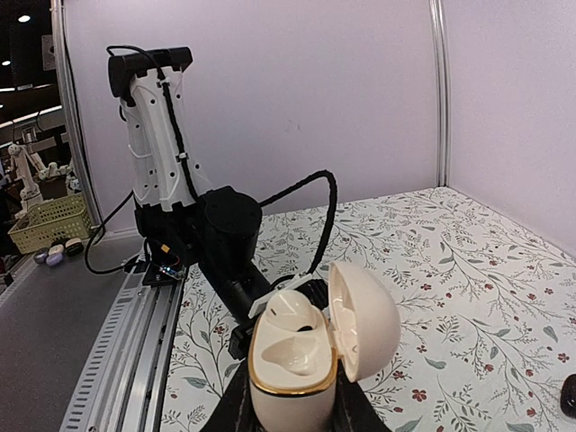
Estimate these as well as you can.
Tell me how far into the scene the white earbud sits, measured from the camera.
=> About 0.09 m
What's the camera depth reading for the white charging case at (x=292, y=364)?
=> About 0.07 m
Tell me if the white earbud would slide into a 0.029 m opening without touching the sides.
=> Yes
